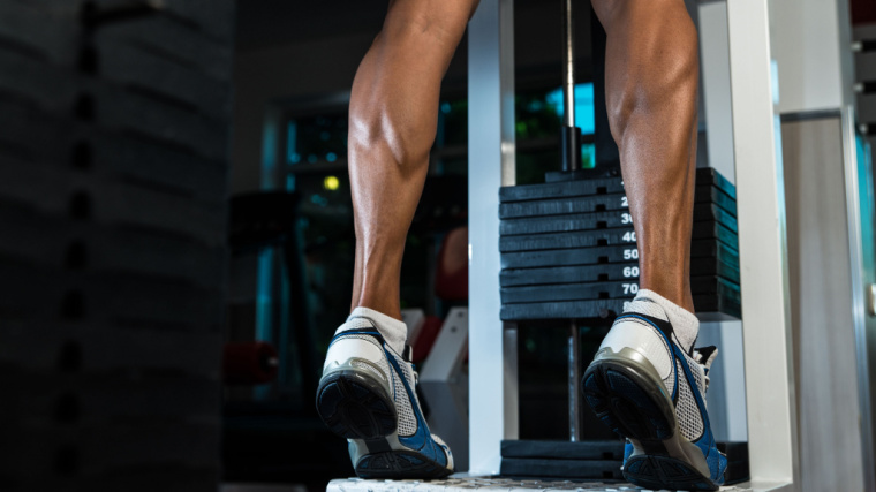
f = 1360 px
At full length, the weight stack seen at (603, 251) measures close to 1.1 ft.
In the real world, the longest dimension of the black weight plate seen at (605, 308) is about 1.1 ft.
